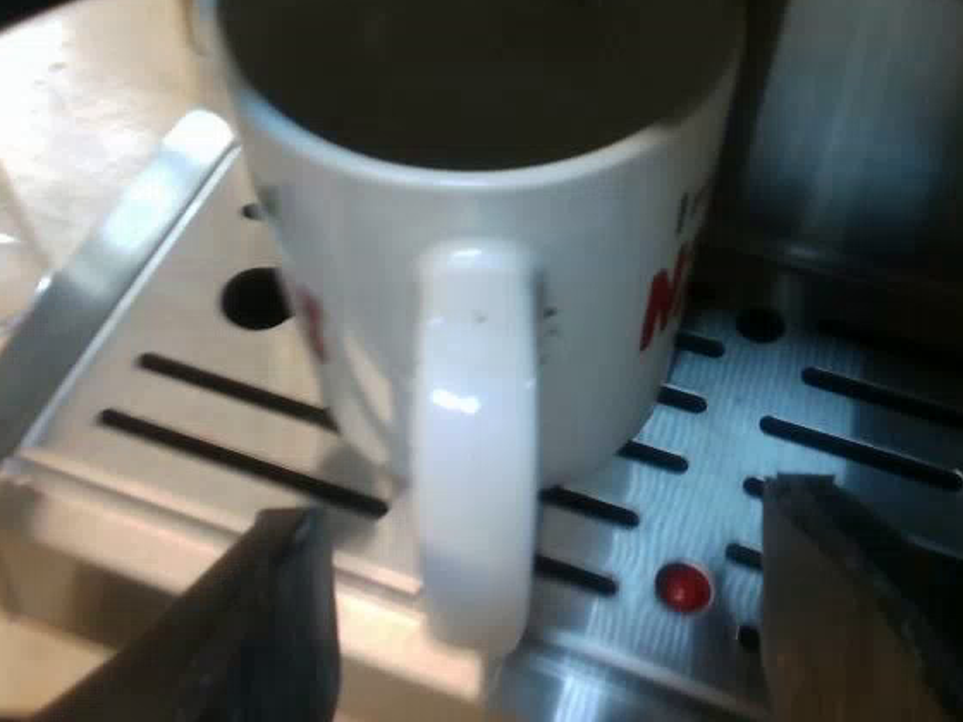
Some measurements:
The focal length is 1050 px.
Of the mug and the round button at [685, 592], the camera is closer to the mug.
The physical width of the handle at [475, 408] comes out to 0.016 m.
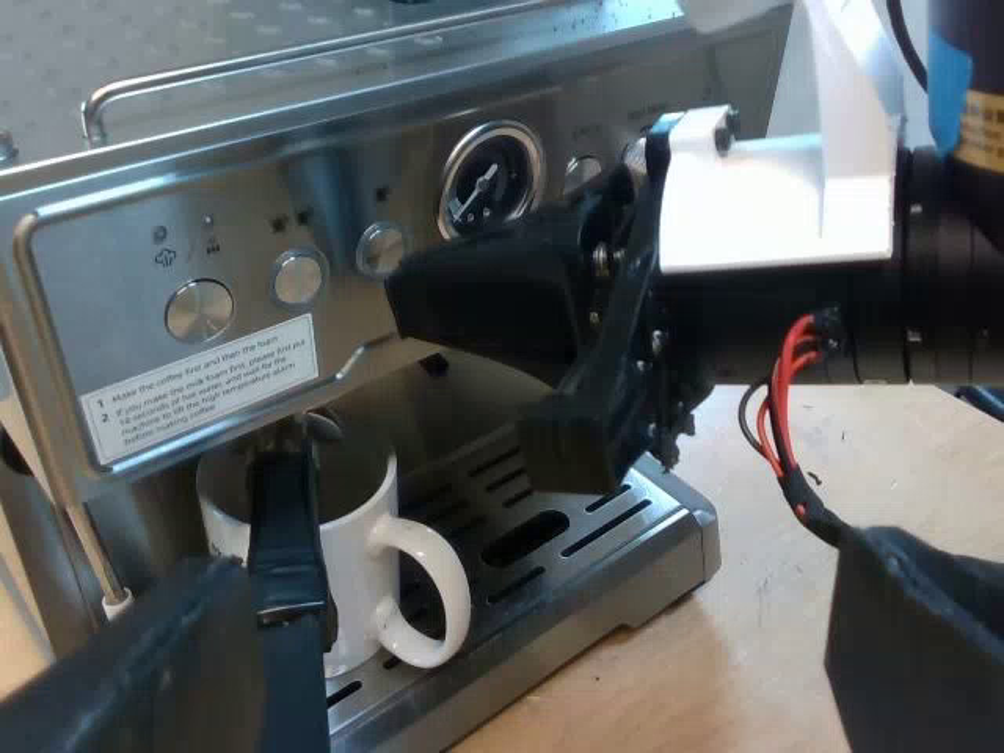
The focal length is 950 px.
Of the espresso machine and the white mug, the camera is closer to the espresso machine.
